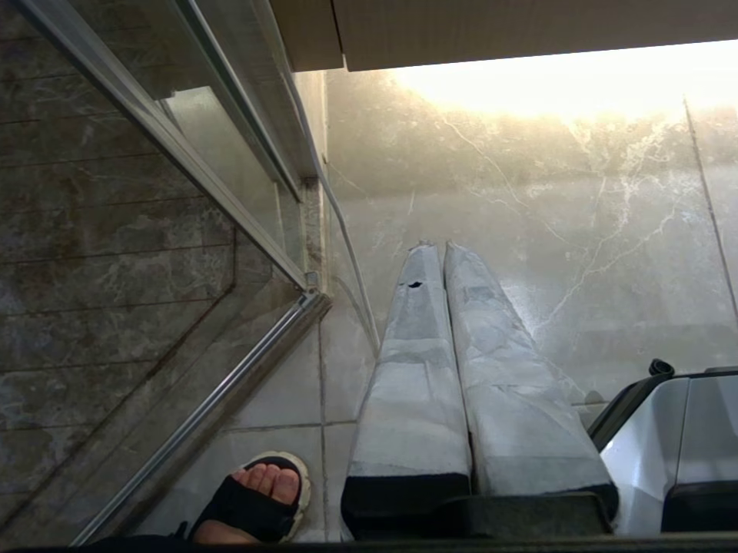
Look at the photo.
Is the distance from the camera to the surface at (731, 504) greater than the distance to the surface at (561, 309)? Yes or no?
no

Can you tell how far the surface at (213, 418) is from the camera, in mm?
536 millimetres

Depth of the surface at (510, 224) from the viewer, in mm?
606 millimetres

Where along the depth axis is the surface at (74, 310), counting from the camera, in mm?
576 millimetres

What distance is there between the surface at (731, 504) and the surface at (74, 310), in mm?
647 millimetres

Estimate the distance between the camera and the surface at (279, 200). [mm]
528 millimetres

